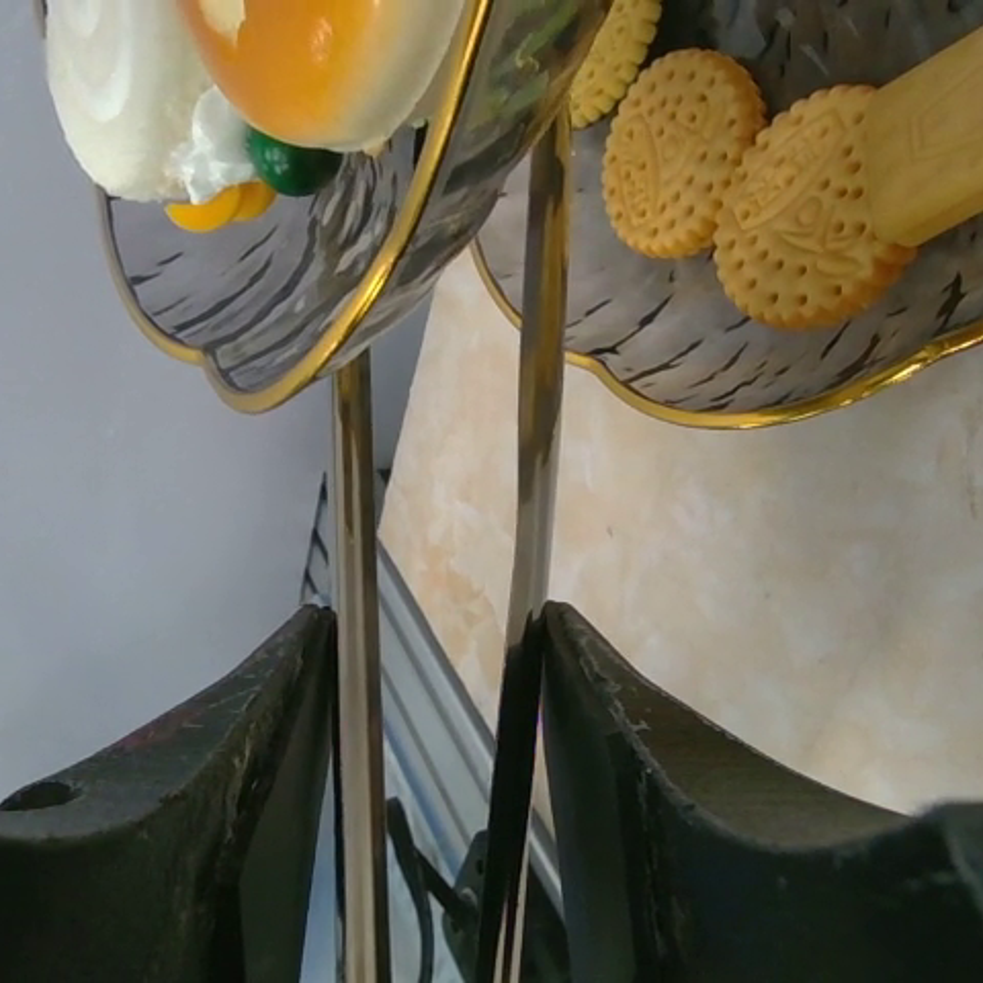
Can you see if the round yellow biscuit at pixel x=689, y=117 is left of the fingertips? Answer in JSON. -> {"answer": false}
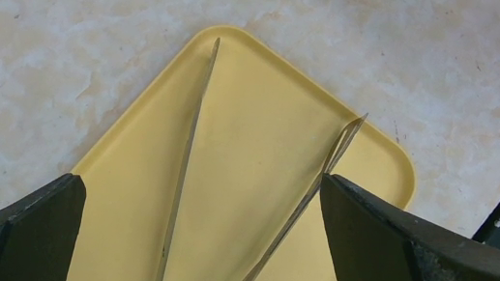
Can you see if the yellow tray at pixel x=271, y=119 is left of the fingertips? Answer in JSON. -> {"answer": false}
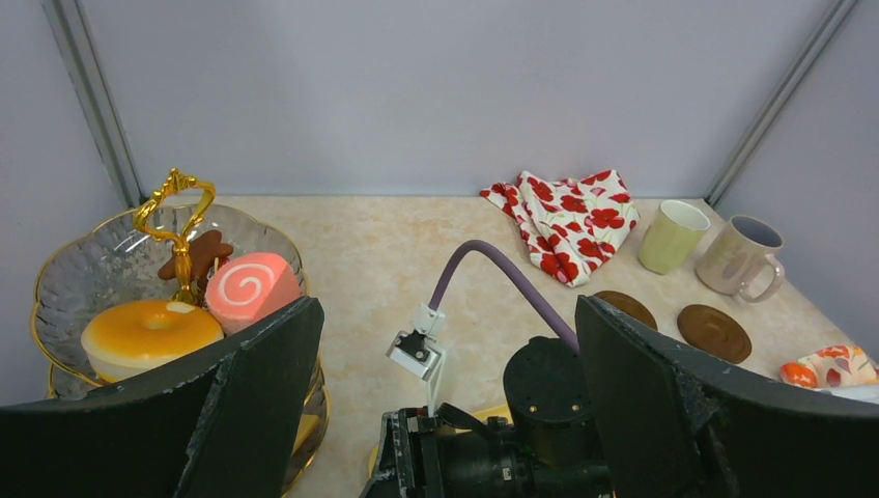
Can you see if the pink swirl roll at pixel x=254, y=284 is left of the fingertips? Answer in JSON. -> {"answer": true}
